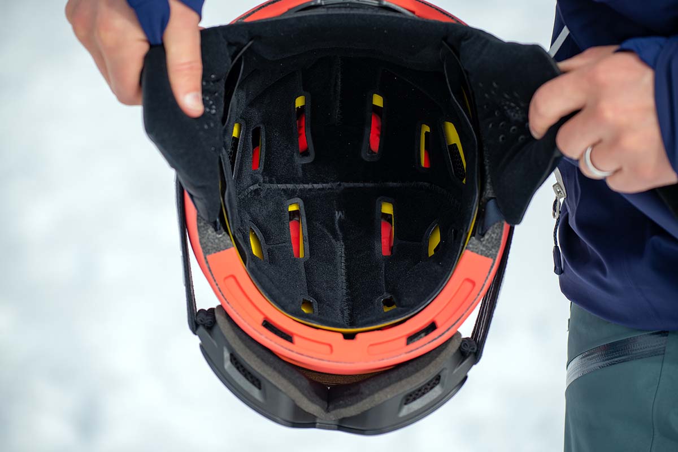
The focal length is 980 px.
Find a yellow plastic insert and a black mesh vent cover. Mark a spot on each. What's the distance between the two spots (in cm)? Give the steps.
Yellow plastic insert: at (455, 141), depth ≈ 68.5 cm
Black mesh vent cover: at (422, 390), depth ≈ 65.1 cm
Difference across the image ≈ 17.0 cm
Depth difference = 68.5 - 65.1 = 3.4 cm
Total distance = √(difference across the image² + depth difference²) = √(17.0² + 3.4²) = 17.3 cm
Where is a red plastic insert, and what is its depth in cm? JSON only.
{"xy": [375, 133], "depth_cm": 73.6}
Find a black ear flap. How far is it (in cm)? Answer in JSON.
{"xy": [508, 114], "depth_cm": 58.6}
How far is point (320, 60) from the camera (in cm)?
70.0
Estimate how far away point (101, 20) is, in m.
0.541
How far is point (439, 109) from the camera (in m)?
0.692
